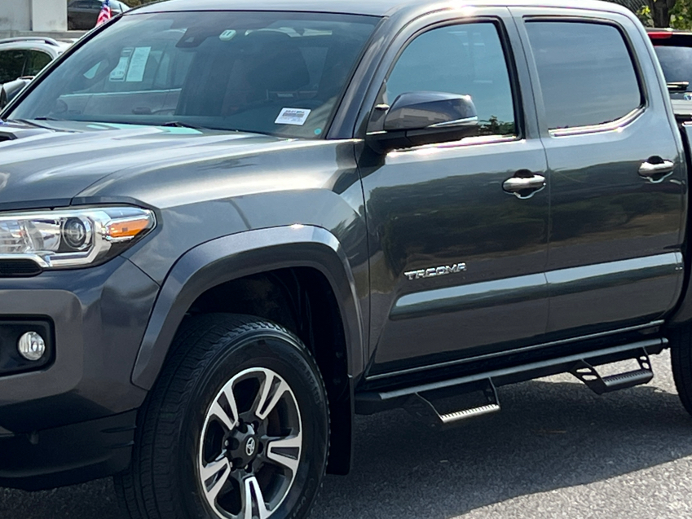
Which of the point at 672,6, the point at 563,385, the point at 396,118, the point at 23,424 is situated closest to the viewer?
the point at 23,424

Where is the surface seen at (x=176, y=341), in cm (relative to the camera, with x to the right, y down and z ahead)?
(-54, 26, 506)

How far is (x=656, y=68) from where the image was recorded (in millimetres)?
7155

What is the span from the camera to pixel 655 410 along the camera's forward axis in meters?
8.04

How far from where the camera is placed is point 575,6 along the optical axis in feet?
22.8

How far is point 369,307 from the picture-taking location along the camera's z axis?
561 centimetres

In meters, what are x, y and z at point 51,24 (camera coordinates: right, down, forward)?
(-8.02, -6.42, 43.05)

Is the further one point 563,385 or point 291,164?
point 563,385

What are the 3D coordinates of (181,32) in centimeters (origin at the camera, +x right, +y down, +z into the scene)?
(-66, -91, 636)

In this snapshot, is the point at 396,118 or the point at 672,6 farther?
the point at 672,6

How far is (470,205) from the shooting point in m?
5.99

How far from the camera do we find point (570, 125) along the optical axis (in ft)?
21.6

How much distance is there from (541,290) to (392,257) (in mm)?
886

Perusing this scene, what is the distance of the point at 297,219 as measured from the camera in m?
5.31

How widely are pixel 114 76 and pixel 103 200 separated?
1.68 metres

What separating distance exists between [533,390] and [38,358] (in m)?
4.25

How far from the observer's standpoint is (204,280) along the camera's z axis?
16.4 ft

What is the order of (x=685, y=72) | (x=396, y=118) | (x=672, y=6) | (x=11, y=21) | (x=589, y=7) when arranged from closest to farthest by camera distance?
(x=396, y=118)
(x=589, y=7)
(x=685, y=72)
(x=672, y=6)
(x=11, y=21)

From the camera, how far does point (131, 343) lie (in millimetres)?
4790

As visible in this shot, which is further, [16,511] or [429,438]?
[429,438]

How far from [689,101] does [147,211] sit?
388 centimetres

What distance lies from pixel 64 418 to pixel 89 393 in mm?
113

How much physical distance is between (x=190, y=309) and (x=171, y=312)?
31cm
